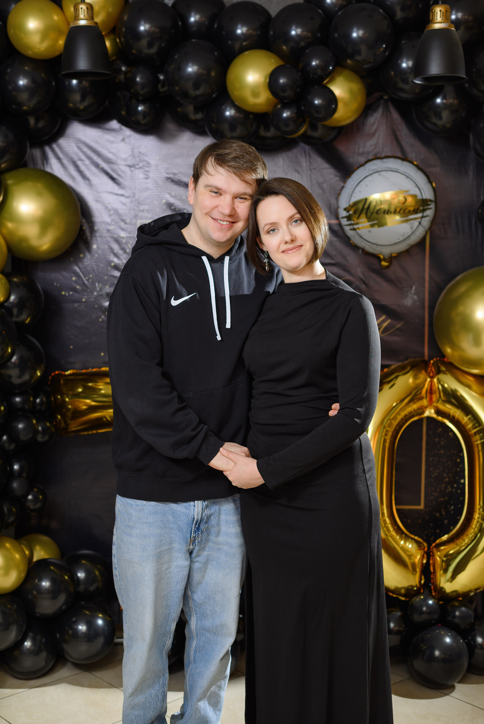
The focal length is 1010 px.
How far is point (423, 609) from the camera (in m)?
3.538
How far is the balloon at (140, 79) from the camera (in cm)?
346.1
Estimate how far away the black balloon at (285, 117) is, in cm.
329.2
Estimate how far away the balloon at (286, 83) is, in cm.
343.2
